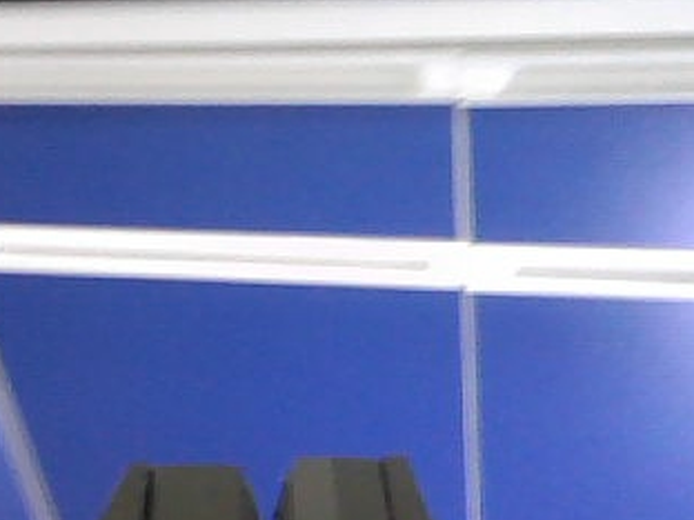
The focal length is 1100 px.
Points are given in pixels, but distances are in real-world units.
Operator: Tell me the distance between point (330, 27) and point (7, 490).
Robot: 52.6 centimetres
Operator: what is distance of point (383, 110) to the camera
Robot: 66.5 centimetres
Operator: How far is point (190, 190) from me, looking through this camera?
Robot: 72.7 centimetres
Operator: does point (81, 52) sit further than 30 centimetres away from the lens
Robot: yes
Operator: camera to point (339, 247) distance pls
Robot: 73.8 centimetres
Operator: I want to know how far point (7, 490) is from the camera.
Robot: 92.0 centimetres
